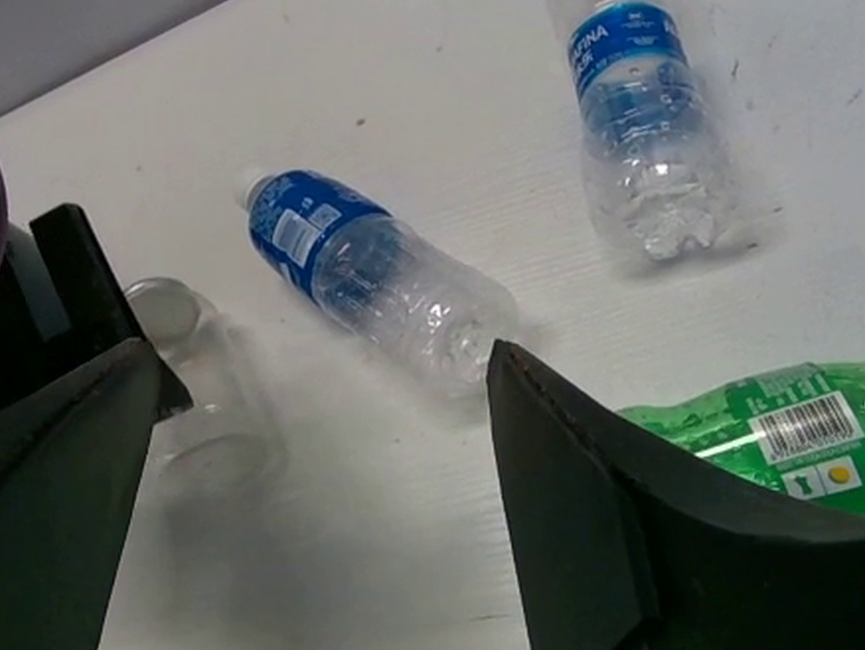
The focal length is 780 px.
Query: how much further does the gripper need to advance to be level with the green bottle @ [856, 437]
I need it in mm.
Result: Roughly 37 mm.
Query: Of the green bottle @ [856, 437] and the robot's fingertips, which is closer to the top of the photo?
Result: The robot's fingertips are closer to the top edge than the green bottle @ [856, 437].
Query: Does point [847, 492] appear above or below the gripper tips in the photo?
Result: In the photo, point [847, 492] is below the gripper tips.
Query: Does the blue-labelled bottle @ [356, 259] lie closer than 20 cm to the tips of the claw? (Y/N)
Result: N.
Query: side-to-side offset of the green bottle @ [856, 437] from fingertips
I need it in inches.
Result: Probably 6.7 in right.
